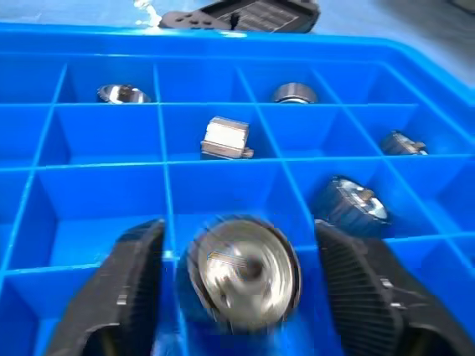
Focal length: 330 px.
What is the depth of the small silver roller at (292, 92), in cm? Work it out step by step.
Physical size ≈ 2.5 cm
Edge pixels: (275, 92), (315, 93)
Size in the image = √((315 - 275)² + (93 - 92)²) = 40 px
Depth = focal length · physical size / size in the image = 330 · 2.5 / 40 = 20.6 cm
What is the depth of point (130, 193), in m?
0.152
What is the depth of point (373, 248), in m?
0.080
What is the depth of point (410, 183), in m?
0.179
